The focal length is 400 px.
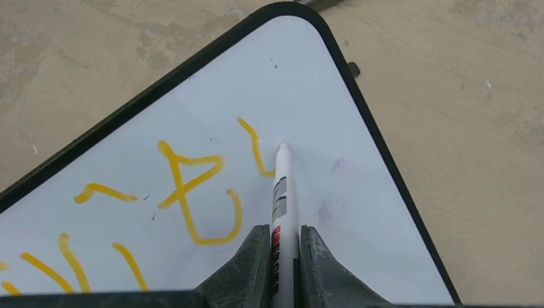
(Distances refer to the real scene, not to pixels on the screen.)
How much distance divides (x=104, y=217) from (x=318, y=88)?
0.109 meters

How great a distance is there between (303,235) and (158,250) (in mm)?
87

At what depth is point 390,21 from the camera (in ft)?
1.318

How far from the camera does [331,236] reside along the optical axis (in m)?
0.215

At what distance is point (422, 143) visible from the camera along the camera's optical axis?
374 mm

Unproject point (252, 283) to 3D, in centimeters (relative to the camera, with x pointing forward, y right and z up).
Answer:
(8.6, -0.4, -2.8)

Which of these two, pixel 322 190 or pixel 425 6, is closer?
pixel 322 190

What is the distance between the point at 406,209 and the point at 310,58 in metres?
0.104

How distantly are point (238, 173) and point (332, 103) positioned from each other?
55 mm

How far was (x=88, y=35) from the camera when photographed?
40.0cm

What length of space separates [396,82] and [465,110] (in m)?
0.072

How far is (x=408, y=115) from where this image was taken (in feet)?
1.246

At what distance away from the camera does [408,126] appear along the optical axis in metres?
0.377

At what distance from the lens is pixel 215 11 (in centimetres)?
40.5

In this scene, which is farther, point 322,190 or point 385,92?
point 385,92

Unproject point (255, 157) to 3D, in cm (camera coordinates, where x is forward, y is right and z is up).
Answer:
(18.7, -0.7, -0.2)

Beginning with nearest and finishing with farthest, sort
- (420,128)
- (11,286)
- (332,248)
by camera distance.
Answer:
(11,286) < (332,248) < (420,128)

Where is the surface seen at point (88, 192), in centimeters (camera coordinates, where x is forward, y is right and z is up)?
(16.8, -7.5, -1.6)

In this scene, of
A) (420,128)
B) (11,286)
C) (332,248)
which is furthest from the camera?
(420,128)

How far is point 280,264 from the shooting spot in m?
0.103

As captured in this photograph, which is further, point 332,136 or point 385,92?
point 385,92

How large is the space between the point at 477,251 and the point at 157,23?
371mm

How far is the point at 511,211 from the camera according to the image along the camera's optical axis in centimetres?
35.9
